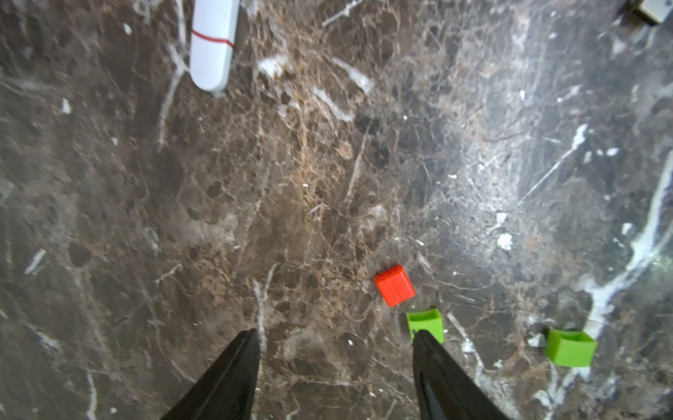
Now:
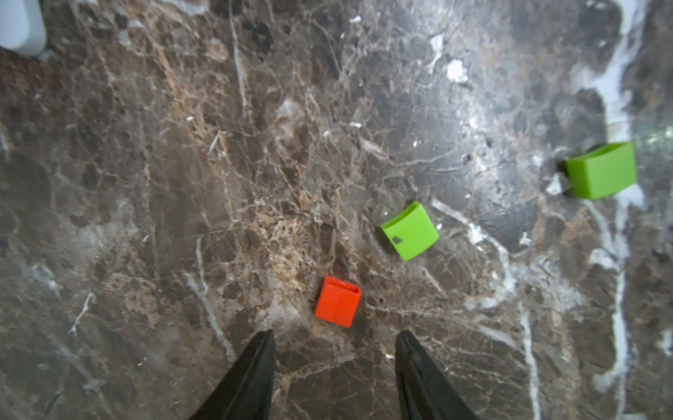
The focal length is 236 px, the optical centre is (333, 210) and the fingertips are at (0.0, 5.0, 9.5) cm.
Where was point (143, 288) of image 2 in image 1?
[220, 277]
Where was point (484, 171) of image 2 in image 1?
[492, 310]
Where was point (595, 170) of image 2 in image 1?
[564, 348]
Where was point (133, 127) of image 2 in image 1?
[261, 172]
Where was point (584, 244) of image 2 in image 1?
[536, 384]
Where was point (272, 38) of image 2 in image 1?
[389, 161]
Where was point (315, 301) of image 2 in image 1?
[338, 338]
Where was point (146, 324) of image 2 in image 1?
[211, 301]
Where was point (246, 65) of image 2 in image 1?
[362, 169]
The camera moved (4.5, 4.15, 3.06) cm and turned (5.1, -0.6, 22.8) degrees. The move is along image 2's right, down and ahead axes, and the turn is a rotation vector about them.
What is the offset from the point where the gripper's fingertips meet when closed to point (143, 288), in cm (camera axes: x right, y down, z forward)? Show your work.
In image 1: (220, 277)
Lens distortion: small
Without the rotation = (220, 277) rotated by (-5.1, 0.6, -22.8) degrees = (259, 339)
Shift in x = 259 − 143 = 116 px
Pixels from centre = 259 − 333 = -74 px
Depth = (focal length × move right − pixels from centre × move ahead) / shift = (236 × 4.5 − (-74) × 3.06) / 116 = (1062 − (-226.44)) / 116 = 1288.44 / 116 = 11.1 cm
Right of the camera ≈ -9.0 cm
Down from the camera ≈ 3.4 cm
From the fingertips = (right, down, depth) − fingertips = (-9.0, 3.4, 11.1) − (0.0, 5.0, 9.5) = (-9.0, -1.6, 1.6) cm
If I closed now, would that point be between the fingertips? no
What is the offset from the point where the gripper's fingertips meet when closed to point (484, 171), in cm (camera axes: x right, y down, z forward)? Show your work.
In image 1: (492, 310)
Lens distortion: small, but non-square pixels can throw off triangulation
Depth ≈ 10.1 cm
Right of the camera = (x − centre x) × depth / focal length = (484 − 333) × 10.1 / 236 = 6.5 cm
Down from the camera = (y − centre y) × depth / focal length = (171 − 210) × 10.1 / 236 = -1.7 cm
From the fingertips = (right, down, depth) − fingertips = (6.5, -1.7, 10.1) − (0.0, 5.0, 9.5) = (6.5, -6.7, 0.6) cm
If I closed now, would that point be between the fingertips? no
